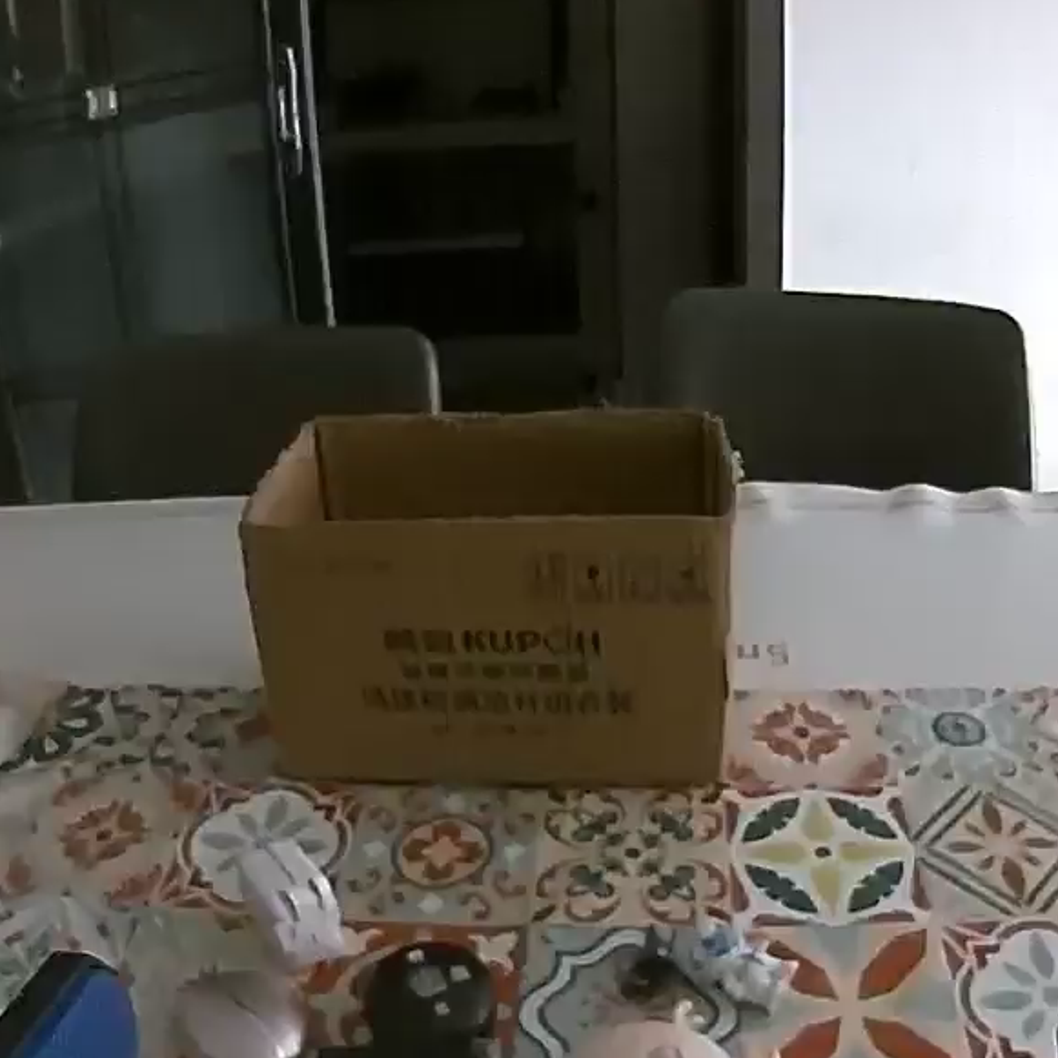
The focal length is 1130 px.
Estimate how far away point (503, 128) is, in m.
1.823
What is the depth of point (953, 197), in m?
1.558
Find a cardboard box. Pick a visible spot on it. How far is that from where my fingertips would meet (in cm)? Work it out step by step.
Where the fingertips would meet: pixel (603, 947), depth ≈ 12.9 cm
Cardboard box: pixel (481, 596), depth ≈ 52.5 cm
Forward = object depth − fingertip depth = 52.5 − 12.9 = 39.6 cm
Right of the fingertips ≈ -5.4 cm
Down from the fingertips ≈ -5.6 cm
Straight-line distance = √(forward² + right² + down²) = √(39.6² + (-5.4)² + (-5.6)²) = 40.4 cm
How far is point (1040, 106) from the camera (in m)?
1.473
